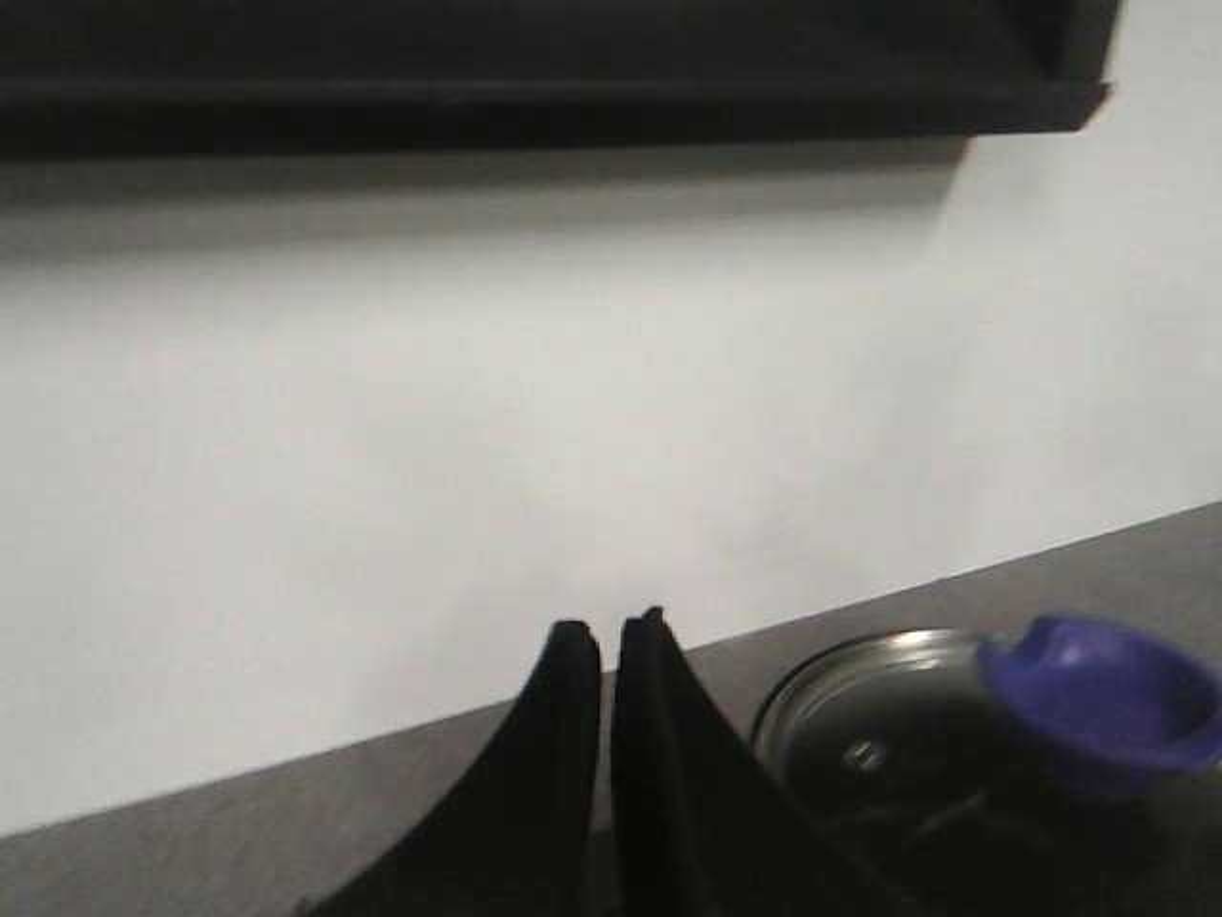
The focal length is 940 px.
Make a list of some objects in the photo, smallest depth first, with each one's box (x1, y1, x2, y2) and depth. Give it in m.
1. purple bowl: [978, 613, 1222, 800]; 0.248 m
2. black shelf: [0, 0, 1119, 159]; 0.265 m

